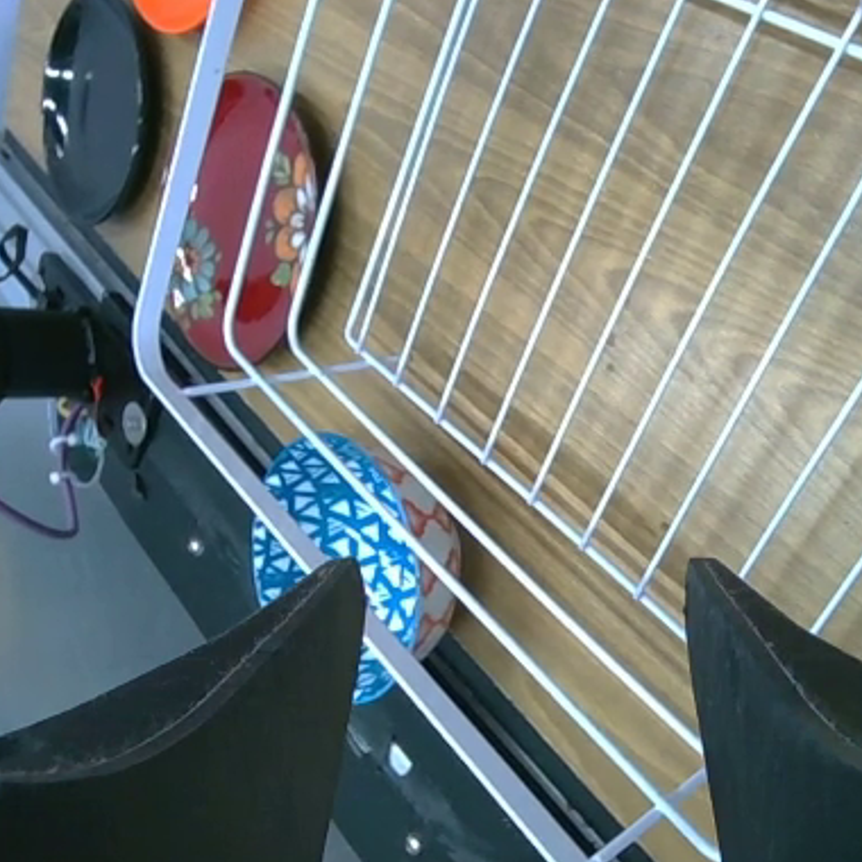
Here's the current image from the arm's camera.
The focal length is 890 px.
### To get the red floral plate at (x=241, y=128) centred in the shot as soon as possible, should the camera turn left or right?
Left

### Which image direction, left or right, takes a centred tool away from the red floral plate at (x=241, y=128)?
Right

